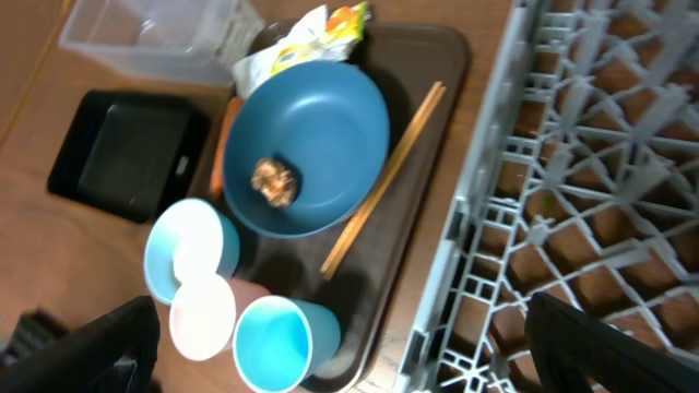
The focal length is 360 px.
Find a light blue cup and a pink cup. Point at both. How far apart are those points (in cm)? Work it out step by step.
Light blue cup: pixel (287, 329), depth ≈ 34.5 cm
Pink cup: pixel (212, 299), depth ≈ 32.8 cm
Offset across the image ≈ 7.5 cm
Depth offset = 34.5 - 32.8 = 1.7 cm
Total distance = √(offset across the image² + depth offset²) = √(7.5² + 1.7²) = 7.7 cm
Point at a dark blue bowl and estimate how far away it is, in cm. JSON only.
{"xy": [311, 121], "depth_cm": 43.2}
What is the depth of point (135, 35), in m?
0.638
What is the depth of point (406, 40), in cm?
41.4
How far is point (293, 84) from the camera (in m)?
0.422
